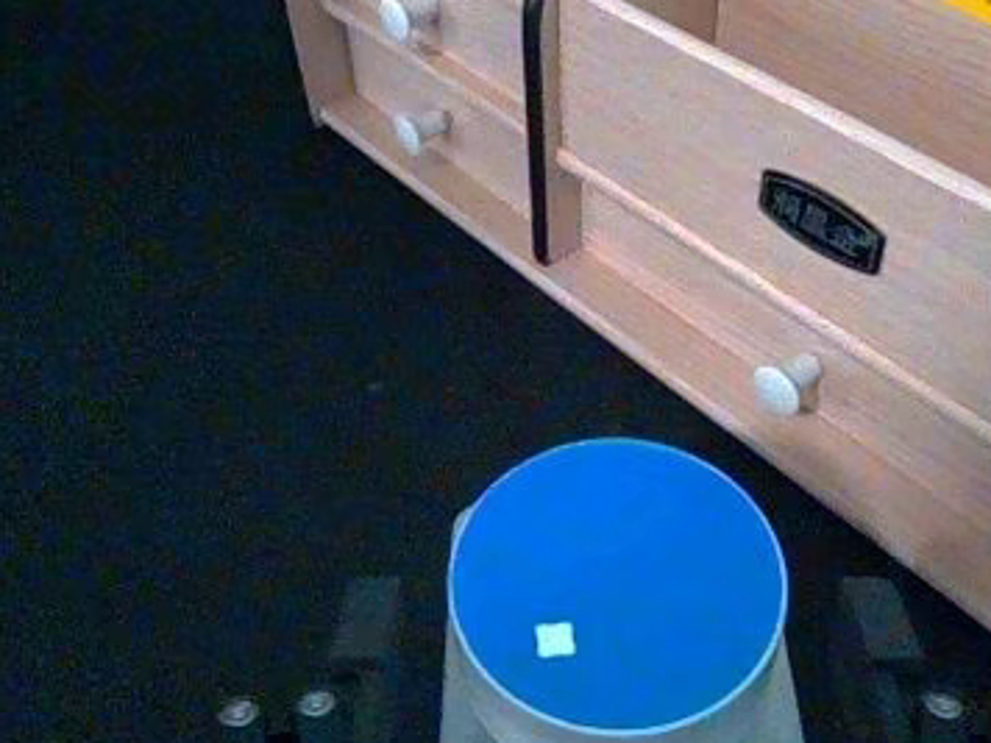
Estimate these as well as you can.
In reality, the blue lid is 5 cm wide.
In this image, the depth of the blue lid is roughly 17 cm.
